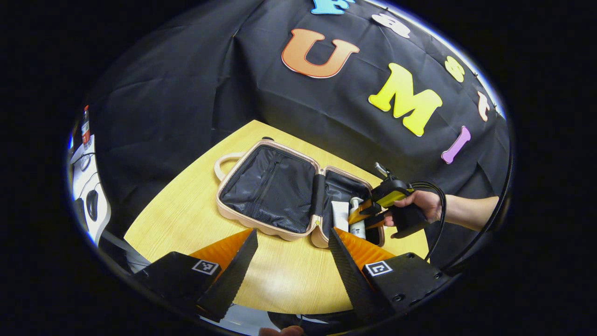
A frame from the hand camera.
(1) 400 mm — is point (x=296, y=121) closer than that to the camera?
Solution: no
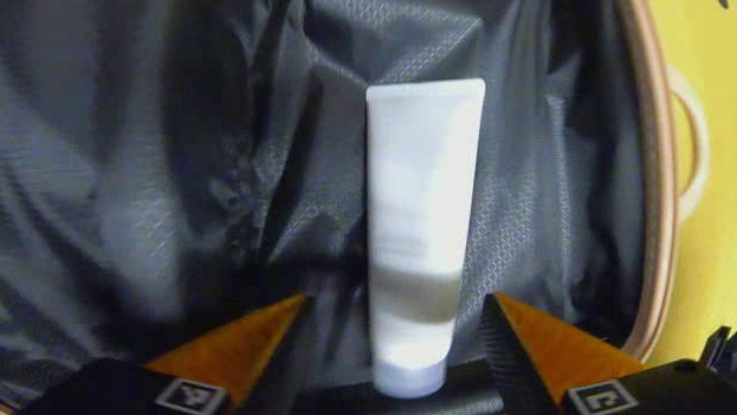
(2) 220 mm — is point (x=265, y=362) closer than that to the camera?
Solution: yes
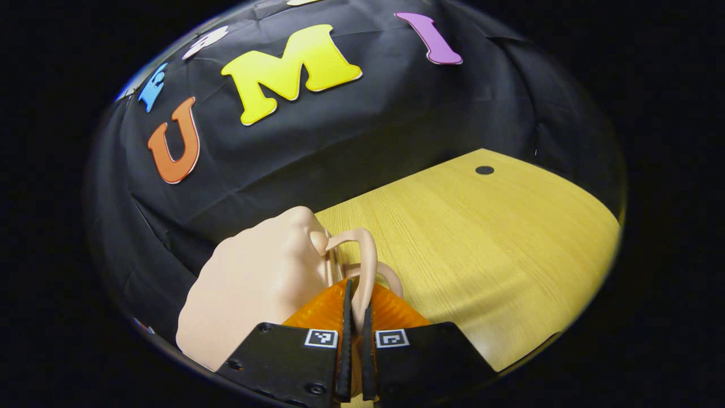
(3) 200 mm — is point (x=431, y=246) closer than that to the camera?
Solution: no
